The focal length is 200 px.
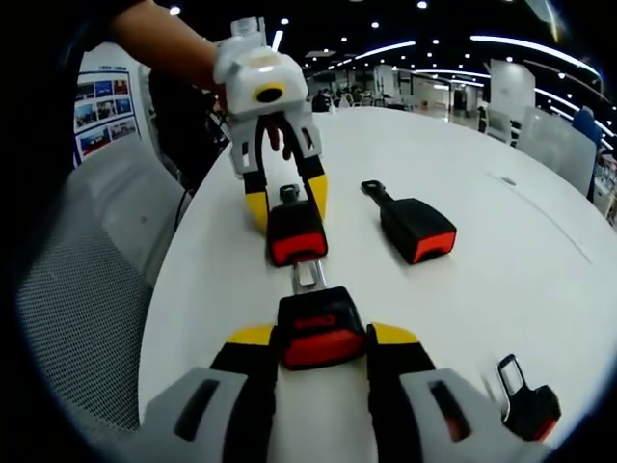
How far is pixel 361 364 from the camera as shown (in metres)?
0.10

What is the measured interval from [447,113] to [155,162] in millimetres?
6557

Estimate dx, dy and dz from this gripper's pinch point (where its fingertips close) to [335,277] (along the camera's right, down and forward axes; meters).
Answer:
(0.012, -0.030, 0.034)

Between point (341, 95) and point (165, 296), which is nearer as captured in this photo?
point (165, 296)

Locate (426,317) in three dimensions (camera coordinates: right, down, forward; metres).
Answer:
(0.077, 0.056, 0.119)

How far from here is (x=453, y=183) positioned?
0.26 m

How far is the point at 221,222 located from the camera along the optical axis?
247 mm

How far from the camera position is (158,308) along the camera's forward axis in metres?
0.15

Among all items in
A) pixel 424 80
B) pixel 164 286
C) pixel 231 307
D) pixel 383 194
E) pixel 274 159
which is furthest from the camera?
pixel 424 80

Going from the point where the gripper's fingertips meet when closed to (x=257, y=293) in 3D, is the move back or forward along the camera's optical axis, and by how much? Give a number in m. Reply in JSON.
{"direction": "forward", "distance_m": 0.030}

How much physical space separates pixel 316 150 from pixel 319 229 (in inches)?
3.59

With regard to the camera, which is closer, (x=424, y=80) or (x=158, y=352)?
(x=158, y=352)

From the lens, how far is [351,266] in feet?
0.54

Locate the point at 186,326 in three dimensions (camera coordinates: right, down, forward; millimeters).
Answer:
(-107, 74, 133)

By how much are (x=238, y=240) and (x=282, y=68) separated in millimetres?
178

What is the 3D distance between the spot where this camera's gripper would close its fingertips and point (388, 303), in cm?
5.1

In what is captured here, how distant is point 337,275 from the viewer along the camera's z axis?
0.16 m

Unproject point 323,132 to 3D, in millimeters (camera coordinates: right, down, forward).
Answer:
(26, -337, 598)

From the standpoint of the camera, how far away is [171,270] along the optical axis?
0.613ft

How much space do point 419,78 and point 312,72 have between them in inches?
130.61

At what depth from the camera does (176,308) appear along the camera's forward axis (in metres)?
0.15

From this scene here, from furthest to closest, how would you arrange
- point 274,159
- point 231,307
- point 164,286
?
point 274,159
point 164,286
point 231,307

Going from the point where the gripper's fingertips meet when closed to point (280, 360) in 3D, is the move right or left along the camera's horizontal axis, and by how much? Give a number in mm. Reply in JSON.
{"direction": "left", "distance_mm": 26}

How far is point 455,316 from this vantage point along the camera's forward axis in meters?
0.11

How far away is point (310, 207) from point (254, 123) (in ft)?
0.35

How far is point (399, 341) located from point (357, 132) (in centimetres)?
61.2
